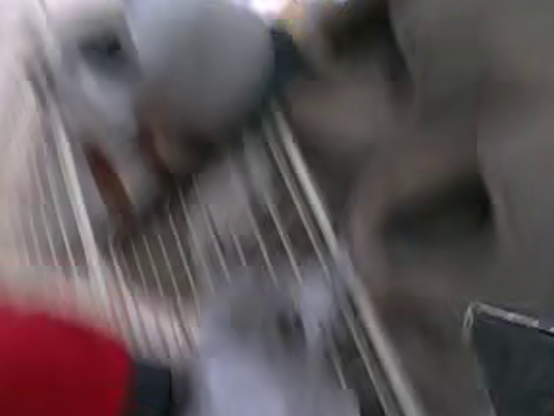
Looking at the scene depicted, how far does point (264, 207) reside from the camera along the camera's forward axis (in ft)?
0.92

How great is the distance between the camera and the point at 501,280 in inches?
7.91

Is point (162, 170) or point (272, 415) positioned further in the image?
point (162, 170)

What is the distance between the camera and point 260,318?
0.710 ft

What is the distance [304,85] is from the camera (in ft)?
0.96

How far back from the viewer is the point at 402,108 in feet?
0.82

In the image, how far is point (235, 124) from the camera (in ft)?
0.96

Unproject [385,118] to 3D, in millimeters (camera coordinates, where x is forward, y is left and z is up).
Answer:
(256, -34, 28)

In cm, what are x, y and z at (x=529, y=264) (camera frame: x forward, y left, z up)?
(19.7, -6.2, -1.5)

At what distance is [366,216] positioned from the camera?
0.778ft

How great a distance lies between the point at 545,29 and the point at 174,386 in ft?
0.48

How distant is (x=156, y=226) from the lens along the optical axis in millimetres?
309

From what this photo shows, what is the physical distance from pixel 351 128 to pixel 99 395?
0.13m

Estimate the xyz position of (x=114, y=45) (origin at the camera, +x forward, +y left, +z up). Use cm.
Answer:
(28.0, 6.0, 6.0)

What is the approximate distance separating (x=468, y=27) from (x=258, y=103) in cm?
8.6

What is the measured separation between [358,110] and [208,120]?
59 mm

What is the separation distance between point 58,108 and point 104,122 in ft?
0.07

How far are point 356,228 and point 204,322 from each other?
0.198ft

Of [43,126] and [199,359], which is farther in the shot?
[43,126]

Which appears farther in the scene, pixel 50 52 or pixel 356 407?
pixel 50 52

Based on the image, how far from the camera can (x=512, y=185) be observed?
194 mm
